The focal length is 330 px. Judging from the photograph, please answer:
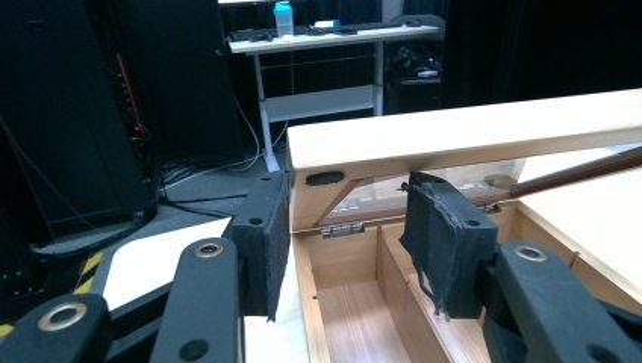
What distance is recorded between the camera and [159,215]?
5.331 feet

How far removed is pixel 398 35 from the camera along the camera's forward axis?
173.2cm

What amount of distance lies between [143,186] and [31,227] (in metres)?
0.454

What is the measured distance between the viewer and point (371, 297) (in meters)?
0.331

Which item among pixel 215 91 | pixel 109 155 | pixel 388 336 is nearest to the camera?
pixel 388 336

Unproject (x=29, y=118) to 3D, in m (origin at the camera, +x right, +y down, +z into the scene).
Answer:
(-1.124, -0.243, 1.256)

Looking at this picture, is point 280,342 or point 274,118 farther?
point 274,118

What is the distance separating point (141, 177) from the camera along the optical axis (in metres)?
1.496

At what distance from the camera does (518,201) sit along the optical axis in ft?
0.992

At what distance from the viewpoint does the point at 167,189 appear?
1856mm

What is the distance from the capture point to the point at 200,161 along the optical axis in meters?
2.177

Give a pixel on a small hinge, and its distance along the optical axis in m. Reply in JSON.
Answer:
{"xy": [342, 229], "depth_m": 0.311}

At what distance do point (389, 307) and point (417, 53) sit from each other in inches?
88.74

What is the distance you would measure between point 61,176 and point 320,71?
4.656 ft

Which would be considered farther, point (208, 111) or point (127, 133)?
point (208, 111)

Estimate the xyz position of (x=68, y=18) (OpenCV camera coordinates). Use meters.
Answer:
(-0.908, -0.587, 1.173)

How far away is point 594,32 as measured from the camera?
3.902 ft

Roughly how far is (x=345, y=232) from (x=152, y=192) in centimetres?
154.3
